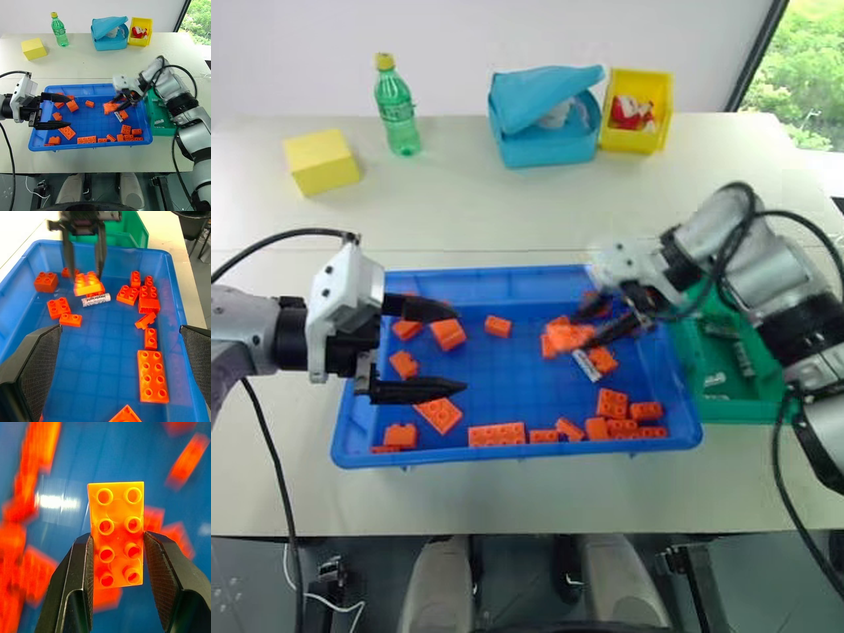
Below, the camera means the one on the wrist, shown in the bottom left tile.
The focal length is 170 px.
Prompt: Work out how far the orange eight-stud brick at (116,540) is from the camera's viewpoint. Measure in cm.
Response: ~9.6 centimeters

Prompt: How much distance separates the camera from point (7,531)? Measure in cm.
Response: ~15.5 centimeters

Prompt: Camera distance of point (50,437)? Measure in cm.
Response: ~18.7 centimeters

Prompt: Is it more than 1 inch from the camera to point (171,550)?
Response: Yes

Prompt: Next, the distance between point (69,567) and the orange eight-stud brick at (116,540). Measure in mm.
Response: ~36 millimeters

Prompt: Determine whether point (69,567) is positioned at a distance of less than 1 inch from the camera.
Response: No

